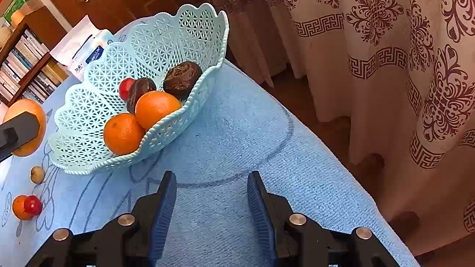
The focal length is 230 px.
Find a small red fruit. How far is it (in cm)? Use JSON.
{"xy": [121, 92], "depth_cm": 24.8}
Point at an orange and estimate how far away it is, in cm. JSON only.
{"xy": [154, 105], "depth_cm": 17.3}
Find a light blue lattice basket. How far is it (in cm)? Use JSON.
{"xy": [194, 34], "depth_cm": 23.8}
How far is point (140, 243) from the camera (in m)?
0.069
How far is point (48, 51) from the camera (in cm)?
101.0
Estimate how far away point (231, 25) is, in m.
0.931
